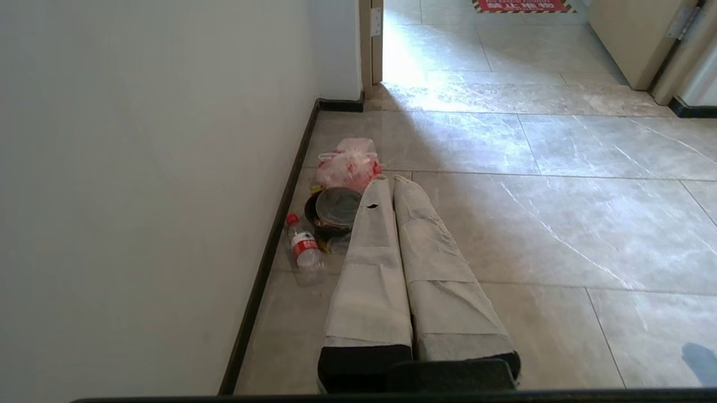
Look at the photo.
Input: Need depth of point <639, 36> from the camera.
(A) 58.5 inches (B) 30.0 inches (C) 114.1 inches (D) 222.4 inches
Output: A
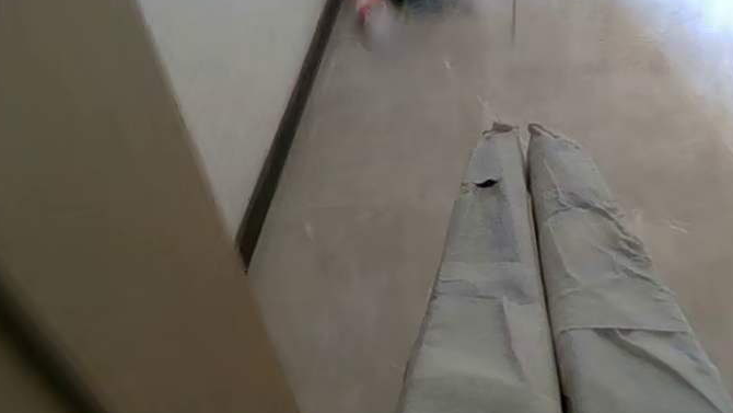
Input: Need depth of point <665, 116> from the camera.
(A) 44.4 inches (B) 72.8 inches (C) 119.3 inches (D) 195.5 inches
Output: A
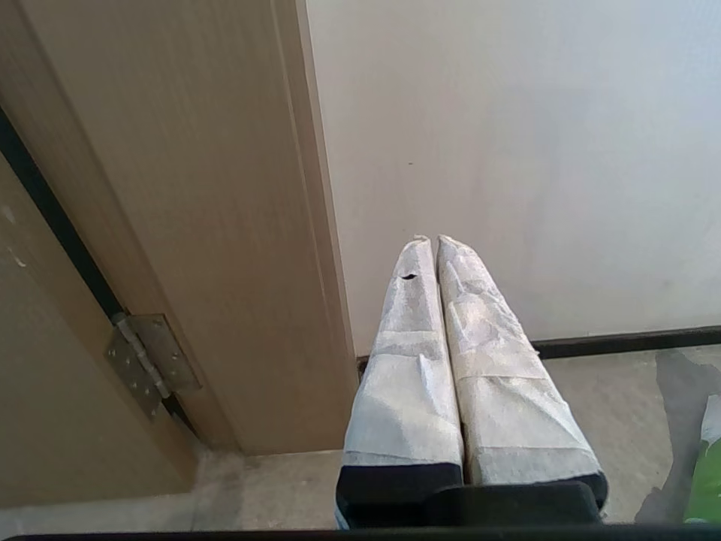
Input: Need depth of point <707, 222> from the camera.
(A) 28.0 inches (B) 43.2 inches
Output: A
